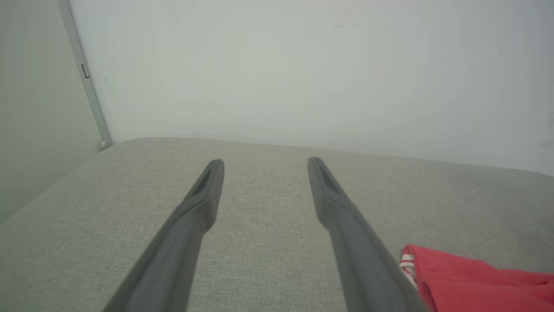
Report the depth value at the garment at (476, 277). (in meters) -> 0.210
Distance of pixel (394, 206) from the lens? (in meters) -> 0.316
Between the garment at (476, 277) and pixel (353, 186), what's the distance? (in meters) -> 0.179
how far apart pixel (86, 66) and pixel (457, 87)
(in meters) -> 1.035
